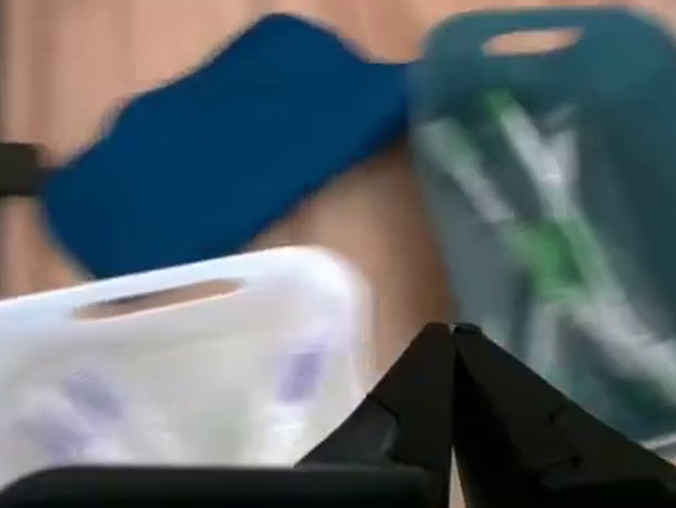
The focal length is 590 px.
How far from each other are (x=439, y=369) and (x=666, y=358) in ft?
0.781

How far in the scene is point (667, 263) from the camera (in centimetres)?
29.8

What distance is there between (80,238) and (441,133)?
185 mm

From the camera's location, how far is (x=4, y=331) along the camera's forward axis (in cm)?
20.3

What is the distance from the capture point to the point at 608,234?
318 millimetres

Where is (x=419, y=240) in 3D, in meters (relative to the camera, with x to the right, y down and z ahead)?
(0.044, -0.007, 0.309)

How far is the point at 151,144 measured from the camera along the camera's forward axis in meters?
0.303

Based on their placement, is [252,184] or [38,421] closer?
[38,421]

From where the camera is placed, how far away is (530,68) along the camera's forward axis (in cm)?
30.0

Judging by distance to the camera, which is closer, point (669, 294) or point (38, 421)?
point (38, 421)

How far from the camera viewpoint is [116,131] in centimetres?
30.5

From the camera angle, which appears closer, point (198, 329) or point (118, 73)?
point (198, 329)

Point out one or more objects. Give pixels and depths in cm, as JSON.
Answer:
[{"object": "white tray", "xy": [125, 392], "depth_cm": 23.5}]

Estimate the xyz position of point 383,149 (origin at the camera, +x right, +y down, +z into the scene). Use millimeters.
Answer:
(26, -58, 324)

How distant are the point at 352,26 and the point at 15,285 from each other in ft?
0.751

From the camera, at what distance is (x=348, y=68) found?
13.25 inches

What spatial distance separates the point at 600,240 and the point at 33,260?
28.8 cm

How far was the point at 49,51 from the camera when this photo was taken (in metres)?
0.324
